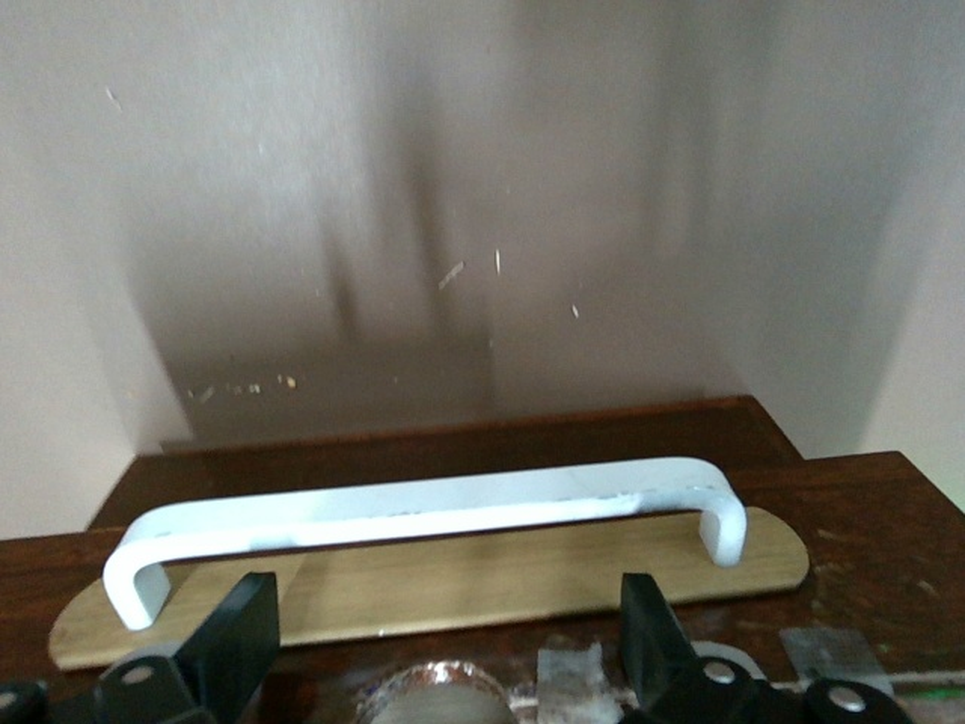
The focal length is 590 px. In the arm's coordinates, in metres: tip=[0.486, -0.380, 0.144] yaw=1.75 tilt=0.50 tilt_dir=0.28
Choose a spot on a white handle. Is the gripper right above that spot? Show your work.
White handle: at (394, 512)
Spot straight below the gripper: (450, 589)
Gap right in the image ≈ -0.014 m
Gap up in the image ≈ 0.026 m
Image right, in the arm's axes = (cos(yaw), sin(yaw)) = (cos(1.75), sin(1.75)) = (-0.178, 0.984)
Image up, in the arm's axes = (-sin(yaw), cos(yaw)) = (-0.984, -0.178)
Move = gap right * image right + gap up * image up = -0.014 * (-0.178, 0.984) + 0.026 * (-0.984, -0.178) = (-0.023, -0.018) m
Target = tip + move = (0.486, -0.380) + (-0.023, -0.018) = (0.463, -0.398) m
Distance to move = sqrt((-0.023)^2 + (-0.018)^2) = 0.029 m
Lined up (within 0.02 m)? 0.029 >= 0.02, so no
